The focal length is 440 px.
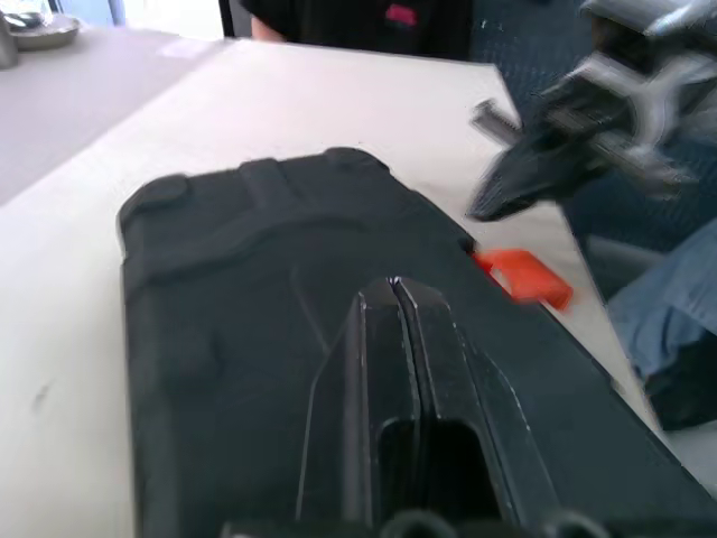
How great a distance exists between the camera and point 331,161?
24.6 cm

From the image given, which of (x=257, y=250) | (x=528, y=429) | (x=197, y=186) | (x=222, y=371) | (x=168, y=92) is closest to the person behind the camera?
(x=528, y=429)

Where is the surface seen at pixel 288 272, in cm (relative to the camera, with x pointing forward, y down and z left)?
(16.2, 0.0, 2.5)

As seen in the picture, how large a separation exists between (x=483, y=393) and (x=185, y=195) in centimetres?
18.9

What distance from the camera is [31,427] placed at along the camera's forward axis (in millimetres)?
162

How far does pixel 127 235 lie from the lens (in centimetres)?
19.7

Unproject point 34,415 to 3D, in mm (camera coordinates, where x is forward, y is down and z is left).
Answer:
(166, 54, 122)

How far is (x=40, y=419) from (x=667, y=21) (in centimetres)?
30.4

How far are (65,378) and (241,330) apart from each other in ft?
0.31

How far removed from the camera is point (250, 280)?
159 mm

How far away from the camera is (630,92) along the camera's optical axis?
0.21 metres

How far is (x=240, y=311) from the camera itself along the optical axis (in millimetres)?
148

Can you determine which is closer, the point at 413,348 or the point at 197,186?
the point at 413,348

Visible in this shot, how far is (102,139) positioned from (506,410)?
16.35 inches

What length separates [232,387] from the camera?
0.404ft

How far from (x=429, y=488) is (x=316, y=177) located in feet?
0.61

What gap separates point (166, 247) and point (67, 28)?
23.28 inches

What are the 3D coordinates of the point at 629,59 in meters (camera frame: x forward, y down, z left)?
(0.211, -0.103, -0.133)

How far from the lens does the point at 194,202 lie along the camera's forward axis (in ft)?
0.69

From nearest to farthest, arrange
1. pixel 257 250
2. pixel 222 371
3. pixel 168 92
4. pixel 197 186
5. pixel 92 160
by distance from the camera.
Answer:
pixel 222 371
pixel 257 250
pixel 197 186
pixel 92 160
pixel 168 92

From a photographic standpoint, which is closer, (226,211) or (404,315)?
(404,315)

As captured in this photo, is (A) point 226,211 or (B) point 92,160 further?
(B) point 92,160

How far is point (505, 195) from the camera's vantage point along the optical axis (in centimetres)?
22.7
